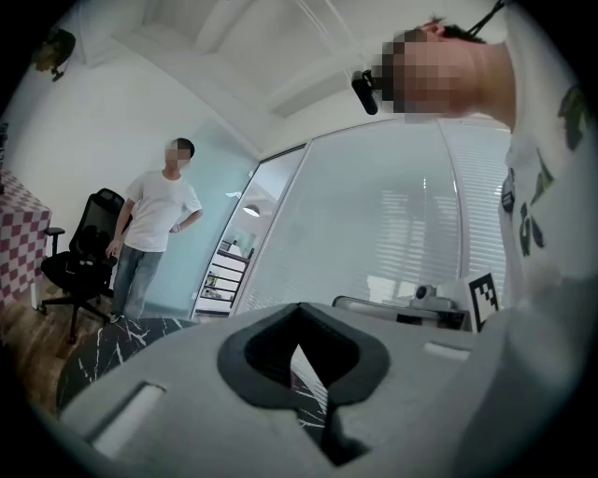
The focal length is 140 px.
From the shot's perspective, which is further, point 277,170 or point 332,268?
point 277,170

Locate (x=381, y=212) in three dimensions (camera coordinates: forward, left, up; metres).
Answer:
(0.620, -0.399, 0.119)

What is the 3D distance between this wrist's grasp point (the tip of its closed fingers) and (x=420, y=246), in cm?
60.6

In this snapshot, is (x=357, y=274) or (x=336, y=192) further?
(x=336, y=192)

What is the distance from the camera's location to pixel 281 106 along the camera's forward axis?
1878 mm

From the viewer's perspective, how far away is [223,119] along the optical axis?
1.391m

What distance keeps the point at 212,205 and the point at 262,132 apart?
1.414m

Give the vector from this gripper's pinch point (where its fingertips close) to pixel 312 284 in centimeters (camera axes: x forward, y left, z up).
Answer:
(58.2, -6.1, -18.6)

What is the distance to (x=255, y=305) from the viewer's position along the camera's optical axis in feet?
2.789

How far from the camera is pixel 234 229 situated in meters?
2.803

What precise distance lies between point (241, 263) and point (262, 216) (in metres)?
1.368

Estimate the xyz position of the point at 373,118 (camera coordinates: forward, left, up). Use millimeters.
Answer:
(854, -596, 958)

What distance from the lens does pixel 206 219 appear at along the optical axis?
155.1 cm

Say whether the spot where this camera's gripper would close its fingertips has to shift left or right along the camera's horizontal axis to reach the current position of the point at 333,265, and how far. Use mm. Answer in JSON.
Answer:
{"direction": "right", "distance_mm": 158}

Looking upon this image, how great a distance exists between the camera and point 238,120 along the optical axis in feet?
5.174

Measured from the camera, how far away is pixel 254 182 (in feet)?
7.349

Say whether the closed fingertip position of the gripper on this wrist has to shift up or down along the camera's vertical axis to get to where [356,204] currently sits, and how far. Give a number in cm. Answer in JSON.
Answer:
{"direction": "up", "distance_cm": 22.6}

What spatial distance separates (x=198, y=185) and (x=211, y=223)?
0.492m

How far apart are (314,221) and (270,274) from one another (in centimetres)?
43.7

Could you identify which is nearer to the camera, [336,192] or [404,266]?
[404,266]

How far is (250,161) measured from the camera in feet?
5.971

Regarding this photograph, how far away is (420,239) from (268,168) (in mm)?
1981

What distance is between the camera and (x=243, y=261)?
7.378ft

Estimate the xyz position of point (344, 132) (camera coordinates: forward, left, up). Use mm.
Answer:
(1012, -386, 899)

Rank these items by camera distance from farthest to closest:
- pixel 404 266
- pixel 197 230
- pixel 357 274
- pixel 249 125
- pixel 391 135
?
pixel 249 125 > pixel 197 230 > pixel 391 135 > pixel 357 274 > pixel 404 266

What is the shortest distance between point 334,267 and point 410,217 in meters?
0.421

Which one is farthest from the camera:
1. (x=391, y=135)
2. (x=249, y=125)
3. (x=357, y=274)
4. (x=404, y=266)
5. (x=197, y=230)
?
(x=249, y=125)
